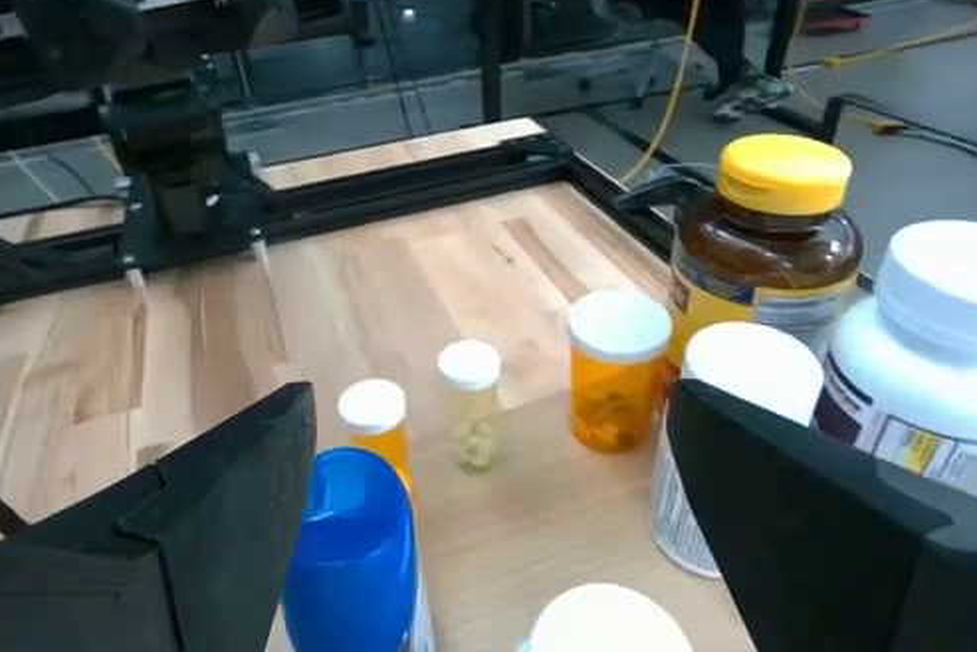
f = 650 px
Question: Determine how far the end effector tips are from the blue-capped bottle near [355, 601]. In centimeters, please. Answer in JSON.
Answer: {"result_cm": 9.1}

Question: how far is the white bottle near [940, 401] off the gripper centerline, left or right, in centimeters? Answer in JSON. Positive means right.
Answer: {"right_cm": 14.2}

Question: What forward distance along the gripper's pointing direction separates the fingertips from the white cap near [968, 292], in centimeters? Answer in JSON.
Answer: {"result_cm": 7.6}

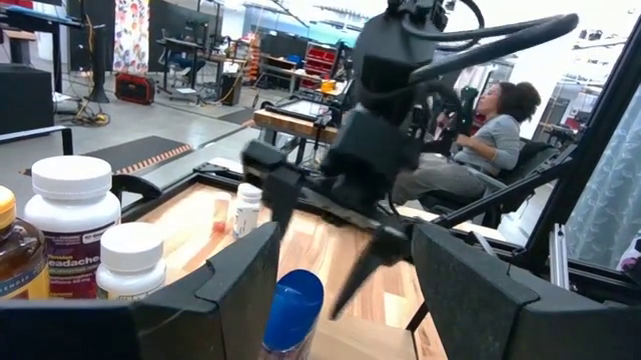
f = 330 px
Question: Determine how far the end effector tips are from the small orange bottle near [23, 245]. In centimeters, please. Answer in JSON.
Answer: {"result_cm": 21.8}

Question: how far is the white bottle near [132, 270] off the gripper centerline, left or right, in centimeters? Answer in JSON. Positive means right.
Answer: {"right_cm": -15.2}

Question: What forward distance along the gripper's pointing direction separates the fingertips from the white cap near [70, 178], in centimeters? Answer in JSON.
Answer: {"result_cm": 12.9}

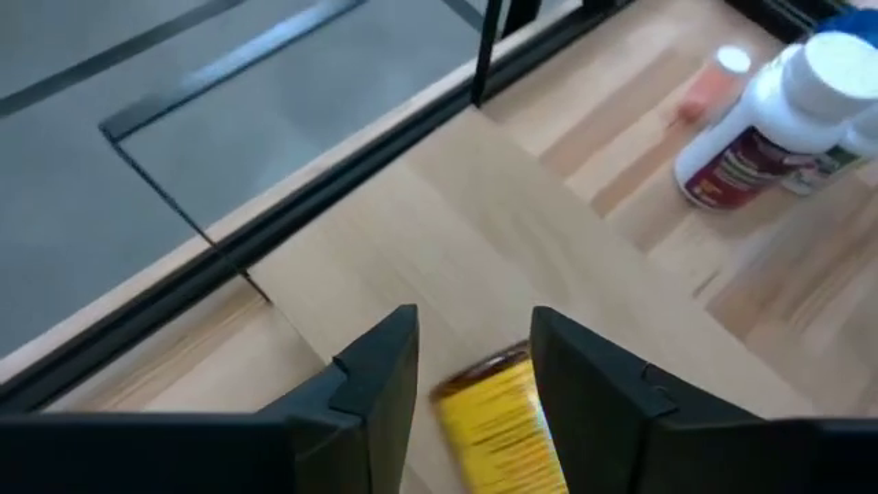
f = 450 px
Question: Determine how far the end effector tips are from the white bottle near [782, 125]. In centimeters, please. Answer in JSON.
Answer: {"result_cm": 27.3}

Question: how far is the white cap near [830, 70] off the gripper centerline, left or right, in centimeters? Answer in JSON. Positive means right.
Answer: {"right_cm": 20.7}

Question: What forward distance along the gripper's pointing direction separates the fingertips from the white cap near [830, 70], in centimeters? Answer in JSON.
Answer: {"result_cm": 17.0}

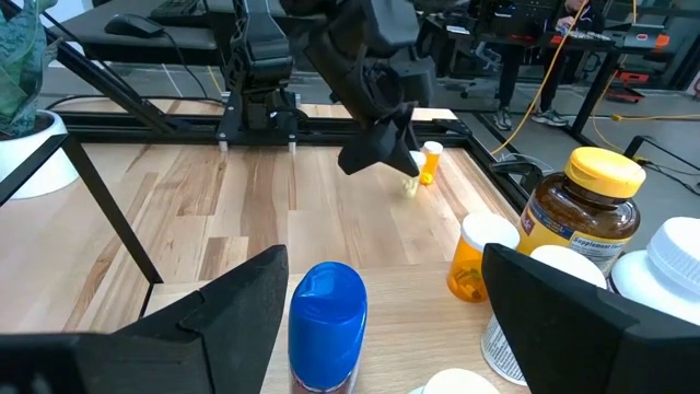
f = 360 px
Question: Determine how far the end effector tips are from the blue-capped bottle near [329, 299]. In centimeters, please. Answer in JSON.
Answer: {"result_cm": 8.4}

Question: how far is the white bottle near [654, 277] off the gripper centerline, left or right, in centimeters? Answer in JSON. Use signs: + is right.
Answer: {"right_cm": 15.8}

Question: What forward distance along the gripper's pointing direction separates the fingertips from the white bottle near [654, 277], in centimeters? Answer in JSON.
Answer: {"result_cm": 7.5}

